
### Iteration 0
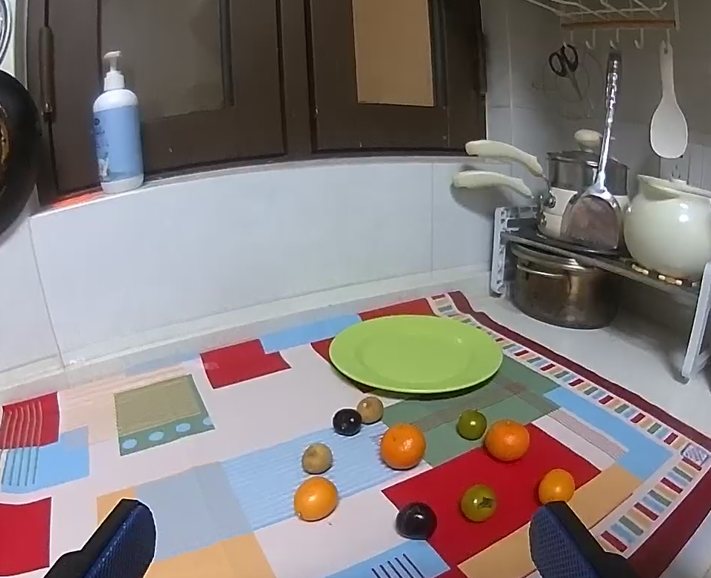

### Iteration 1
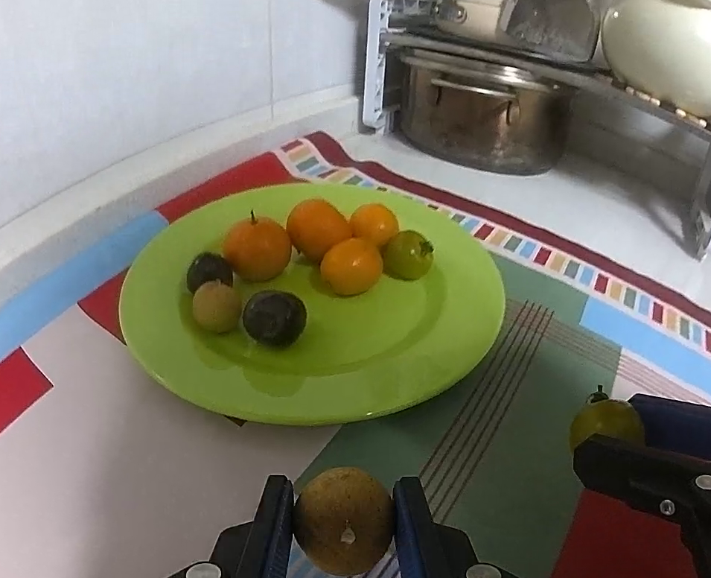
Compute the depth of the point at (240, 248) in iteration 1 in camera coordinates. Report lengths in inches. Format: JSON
{"answer_in": 10.1}
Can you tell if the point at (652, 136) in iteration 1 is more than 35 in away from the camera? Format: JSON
{"answer": false}
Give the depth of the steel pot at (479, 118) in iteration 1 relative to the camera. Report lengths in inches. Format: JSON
{"answer_in": 16.6}
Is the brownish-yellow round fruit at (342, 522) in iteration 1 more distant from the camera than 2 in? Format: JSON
{"answer": true}
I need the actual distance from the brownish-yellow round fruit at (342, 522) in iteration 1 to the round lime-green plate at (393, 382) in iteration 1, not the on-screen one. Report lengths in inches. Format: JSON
{"answer_in": 4.2}
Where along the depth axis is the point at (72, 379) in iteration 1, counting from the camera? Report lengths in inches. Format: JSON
{"answer_in": 8.4}
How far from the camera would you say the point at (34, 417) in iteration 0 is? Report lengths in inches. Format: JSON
{"answer_in": 18.0}
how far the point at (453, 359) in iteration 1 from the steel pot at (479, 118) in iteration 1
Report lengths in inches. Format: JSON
{"answer_in": 11.9}
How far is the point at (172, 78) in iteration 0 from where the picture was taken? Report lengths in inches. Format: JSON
{"answer_in": 22.7}
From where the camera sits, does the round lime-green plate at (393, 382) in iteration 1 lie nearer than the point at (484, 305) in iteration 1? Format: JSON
{"answer": true}
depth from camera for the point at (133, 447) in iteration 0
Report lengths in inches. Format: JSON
{"answer_in": 16.5}
